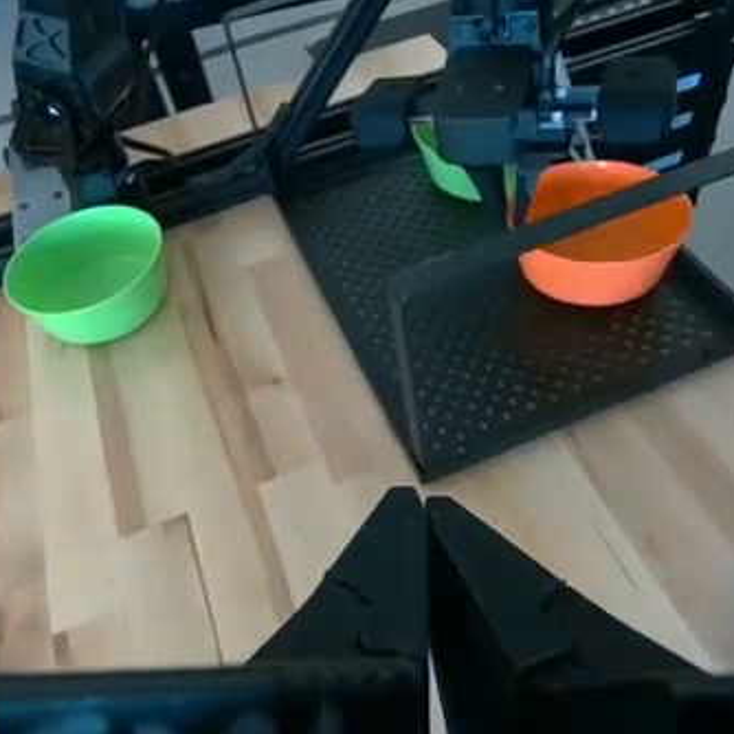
<question>If the orange bowl at pixel column 596, row 269 were pushed a little toward the right edge of the frame, would it get farther from the centre?</question>
<answer>yes</answer>
<question>In a left-to-right scan of the image, is the orange bowl at pixel column 596, row 269 met before or after the midpoint?</question>
<answer>after</answer>
<question>If the image is split into two equal columns numbered 0 and 1 from the left, which holds the black tray at pixel column 515, row 361, column 1 or column 0?</question>
<answer>column 1</answer>
